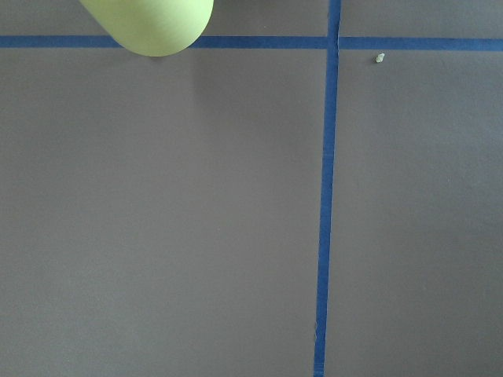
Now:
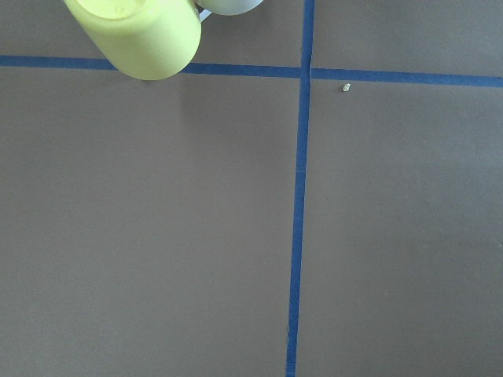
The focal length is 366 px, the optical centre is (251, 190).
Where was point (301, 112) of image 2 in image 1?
[328, 88]
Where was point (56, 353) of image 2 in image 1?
[72, 351]
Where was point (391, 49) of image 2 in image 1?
[431, 11]
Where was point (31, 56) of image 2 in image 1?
[28, 36]
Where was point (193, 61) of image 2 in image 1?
[206, 34]
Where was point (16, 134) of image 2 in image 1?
[18, 123]
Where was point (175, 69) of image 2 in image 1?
[185, 42]
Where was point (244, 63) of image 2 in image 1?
[262, 34]
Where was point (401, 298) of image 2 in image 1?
[440, 292]
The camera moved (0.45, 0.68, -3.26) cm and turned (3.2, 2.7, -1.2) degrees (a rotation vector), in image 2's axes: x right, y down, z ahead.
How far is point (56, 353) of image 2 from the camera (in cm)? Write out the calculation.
Same point in image 1: (72, 351)
Lens distortion: small
Corrected for the turn = (72, 351) rotated by (-3.2, -2.7, 1.2) degrees = (41, 376)
Disparity in y = 376 - 353 = 23 px
Pixels from centre = 376 - 190 = 186 px
Depth = (focal length * move down - pixels from centre * move ahead) / disparity = (366 * 0.68 - 186 * (-3.26)) / 23 = (248.88 - (-606.36)) / 23 = 855.24 / 23 = 37.2 cm
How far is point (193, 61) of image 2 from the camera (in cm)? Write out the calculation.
Same point in image 1: (206, 34)
Lens distortion: small
Corrected for the turn = (206, 34) rotated by (-3.2, -2.7, 1.2) degrees = (193, 56)
Disparity in y = 56 - 61 = -5 px, too small to triangulate
Estimated depth ~ 34.2 cm
